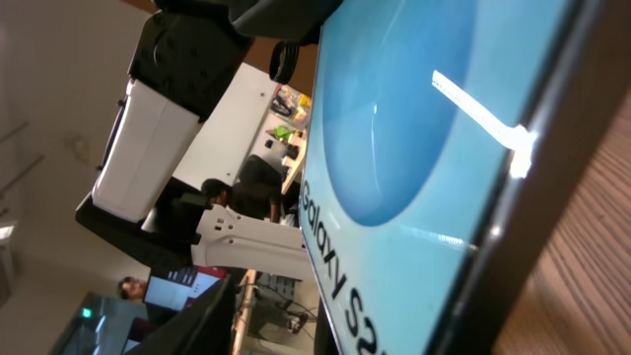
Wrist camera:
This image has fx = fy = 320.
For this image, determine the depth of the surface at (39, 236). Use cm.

321.4 cm

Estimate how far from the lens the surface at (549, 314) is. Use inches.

12.8 in

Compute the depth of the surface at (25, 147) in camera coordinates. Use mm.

2755 mm

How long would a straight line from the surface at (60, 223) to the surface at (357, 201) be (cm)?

402.5 cm

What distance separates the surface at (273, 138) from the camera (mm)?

2513 mm

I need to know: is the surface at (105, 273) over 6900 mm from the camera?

no

